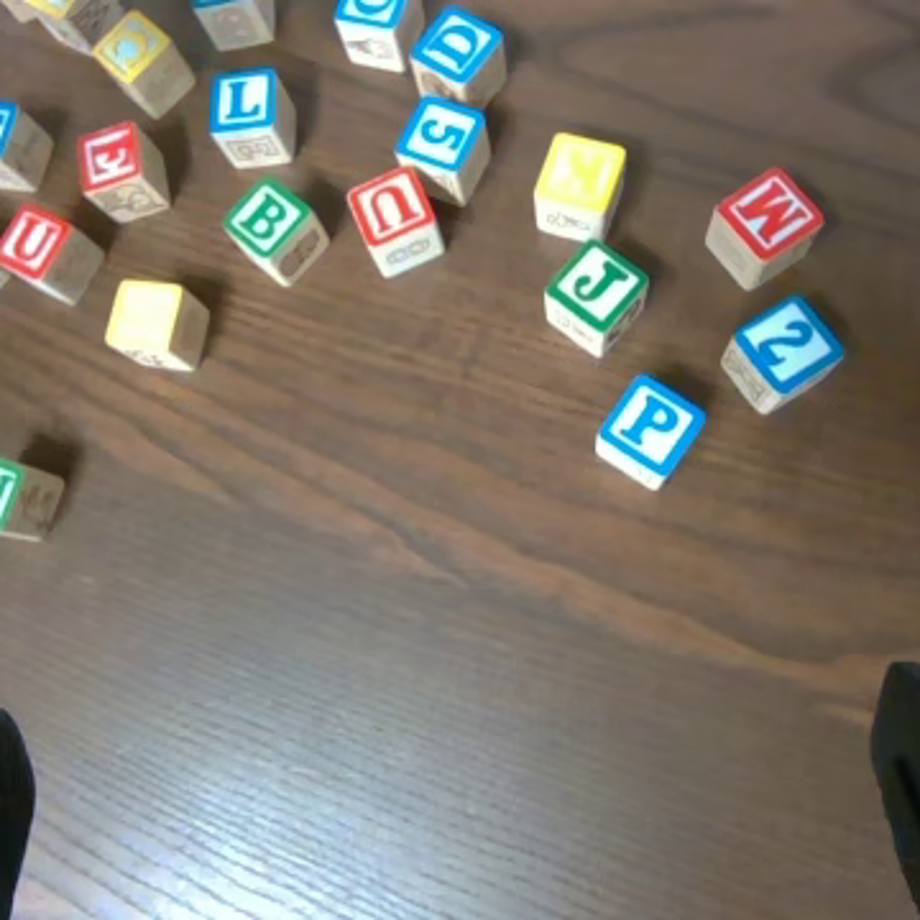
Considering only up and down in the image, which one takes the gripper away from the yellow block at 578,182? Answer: down
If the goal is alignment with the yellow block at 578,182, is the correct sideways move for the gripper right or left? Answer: right
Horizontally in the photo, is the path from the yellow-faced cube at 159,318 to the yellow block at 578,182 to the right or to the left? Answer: right
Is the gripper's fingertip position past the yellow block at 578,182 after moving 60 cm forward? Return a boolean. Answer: true
